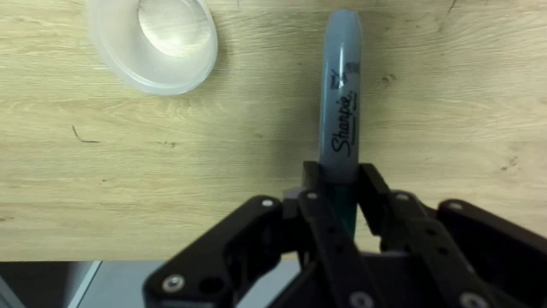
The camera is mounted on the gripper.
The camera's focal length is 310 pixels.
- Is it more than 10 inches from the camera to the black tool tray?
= Black tool tray not found.
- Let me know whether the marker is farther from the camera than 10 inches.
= No.
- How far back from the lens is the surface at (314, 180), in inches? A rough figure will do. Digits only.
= 6
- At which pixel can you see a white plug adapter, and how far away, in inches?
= White plug adapter not visible.
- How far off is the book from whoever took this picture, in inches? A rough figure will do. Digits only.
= Book not found.
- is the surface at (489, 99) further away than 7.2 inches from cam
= Yes.
